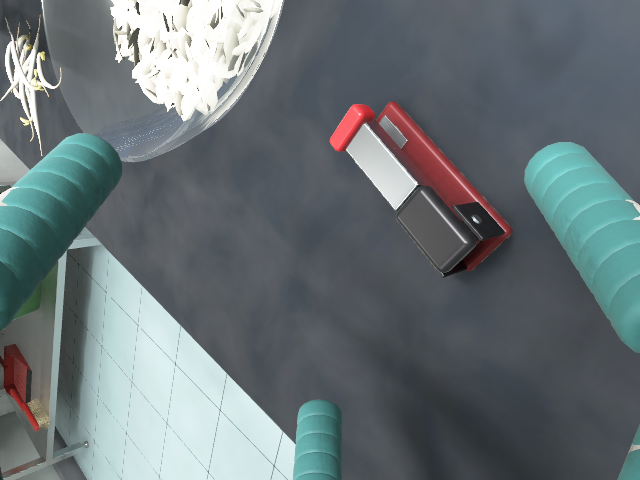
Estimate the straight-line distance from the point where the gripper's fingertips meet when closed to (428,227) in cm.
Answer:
4.8

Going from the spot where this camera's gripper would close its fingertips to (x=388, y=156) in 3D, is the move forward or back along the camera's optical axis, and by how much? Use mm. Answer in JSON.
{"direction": "forward", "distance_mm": 41}

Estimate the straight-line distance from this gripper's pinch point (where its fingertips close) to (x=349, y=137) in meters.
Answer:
0.07

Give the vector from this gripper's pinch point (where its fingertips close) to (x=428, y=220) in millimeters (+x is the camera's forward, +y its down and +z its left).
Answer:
(32, -13, -34)

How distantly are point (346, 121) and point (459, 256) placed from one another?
0.199 ft

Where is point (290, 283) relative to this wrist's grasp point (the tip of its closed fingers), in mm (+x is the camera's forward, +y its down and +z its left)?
(118, 14, 14)

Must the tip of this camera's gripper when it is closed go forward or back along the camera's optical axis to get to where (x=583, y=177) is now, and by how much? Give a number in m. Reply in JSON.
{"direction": "back", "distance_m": 0.036}

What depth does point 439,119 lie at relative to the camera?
0.18m

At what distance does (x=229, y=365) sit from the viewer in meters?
0.29

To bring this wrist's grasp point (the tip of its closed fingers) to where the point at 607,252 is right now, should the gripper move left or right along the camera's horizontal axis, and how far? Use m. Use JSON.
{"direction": "right", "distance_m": 0.044}

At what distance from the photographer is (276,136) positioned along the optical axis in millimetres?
241

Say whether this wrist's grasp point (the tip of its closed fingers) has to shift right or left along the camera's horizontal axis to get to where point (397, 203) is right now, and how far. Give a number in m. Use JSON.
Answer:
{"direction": "right", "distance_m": 0.025}

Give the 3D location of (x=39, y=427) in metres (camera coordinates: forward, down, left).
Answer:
(2.236, 0.811, 1.214)

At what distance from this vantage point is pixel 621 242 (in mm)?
79

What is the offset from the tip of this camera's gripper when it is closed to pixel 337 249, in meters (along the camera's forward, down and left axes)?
(0.094, -0.002, -0.007)

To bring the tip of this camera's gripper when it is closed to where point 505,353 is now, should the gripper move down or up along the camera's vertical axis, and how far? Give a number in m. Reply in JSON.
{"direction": "down", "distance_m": 0.032}

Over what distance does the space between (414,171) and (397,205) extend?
0.043 ft

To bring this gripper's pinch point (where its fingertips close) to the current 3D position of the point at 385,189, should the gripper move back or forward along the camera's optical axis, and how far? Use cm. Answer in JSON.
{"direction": "forward", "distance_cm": 4.4}

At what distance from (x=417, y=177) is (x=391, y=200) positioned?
0.038 feet

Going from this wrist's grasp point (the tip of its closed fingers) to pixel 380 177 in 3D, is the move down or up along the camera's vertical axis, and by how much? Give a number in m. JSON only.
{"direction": "up", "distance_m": 0.028}
